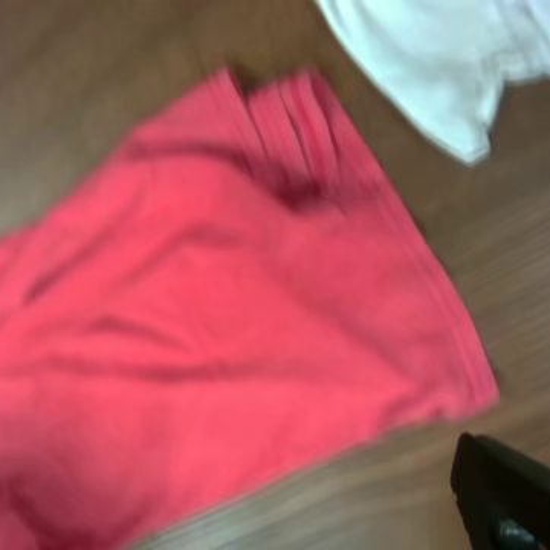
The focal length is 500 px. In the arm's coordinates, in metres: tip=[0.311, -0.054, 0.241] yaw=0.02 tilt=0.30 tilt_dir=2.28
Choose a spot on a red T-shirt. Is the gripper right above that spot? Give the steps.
Red T-shirt: pixel (205, 329)
Where the gripper would land: (299, 253)
Error right in the picture ≈ -0.067 m
Error up in the picture ≈ -0.059 m
Picture right, in the arm's axes = (cos(yaw), sin(yaw)) = (cos(0.02), sin(0.02)) = (1.000, 0.020)
Picture up, in the arm's axes = (-sin(yaw), cos(yaw)) = (-0.020, 1.000)
Move = error right × picture right + error up × picture up = -0.067 × (1.000, 0.020) + (-0.059) × (-0.020, 1.000) = (-0.066, -0.060) m
Goal = tip + move = (0.311, -0.054) + (-0.066, -0.060) = (0.245, -0.114) m
Length of the move = √((-0.066)² + (-0.060)²) = 0.089 m
Lined up (within 0.02 m)? 0.089 ≥ 0.02, so no
